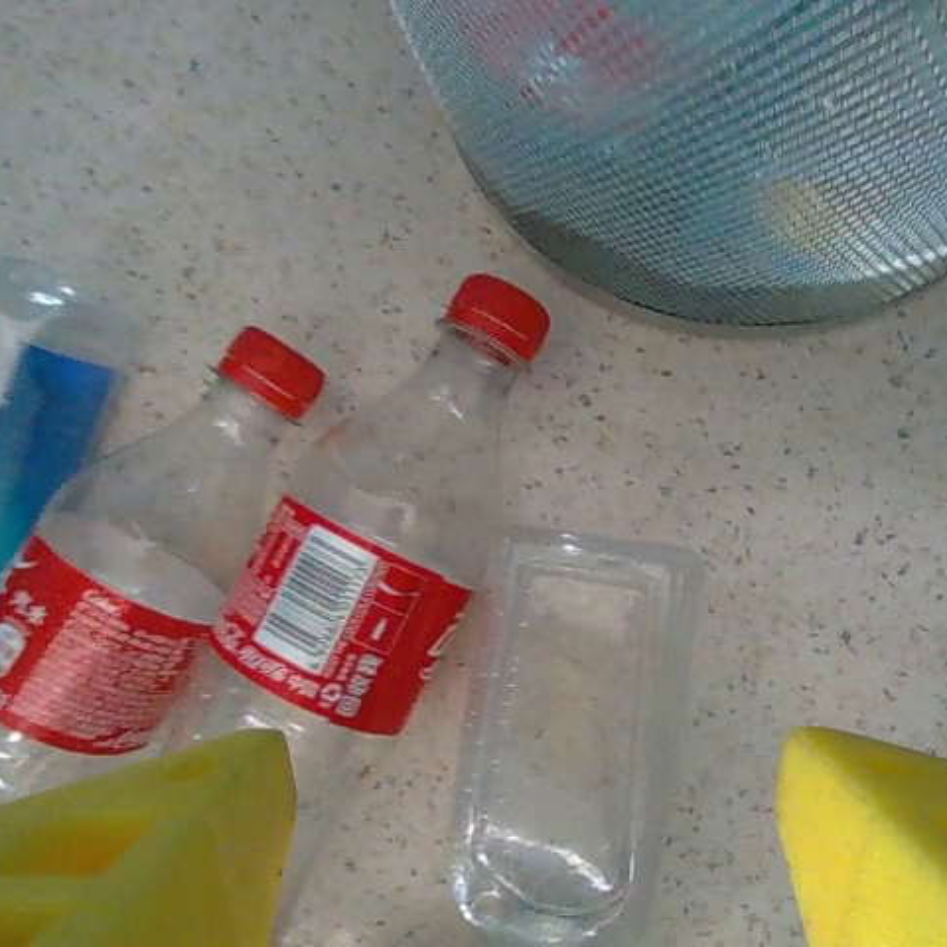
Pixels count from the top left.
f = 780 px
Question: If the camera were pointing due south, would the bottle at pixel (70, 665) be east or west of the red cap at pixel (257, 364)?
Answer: East

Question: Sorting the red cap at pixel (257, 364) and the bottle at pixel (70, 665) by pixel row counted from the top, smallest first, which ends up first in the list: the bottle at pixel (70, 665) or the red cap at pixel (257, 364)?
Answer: The red cap

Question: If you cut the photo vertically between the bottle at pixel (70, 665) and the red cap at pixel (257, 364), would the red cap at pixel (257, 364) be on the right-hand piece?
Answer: Yes

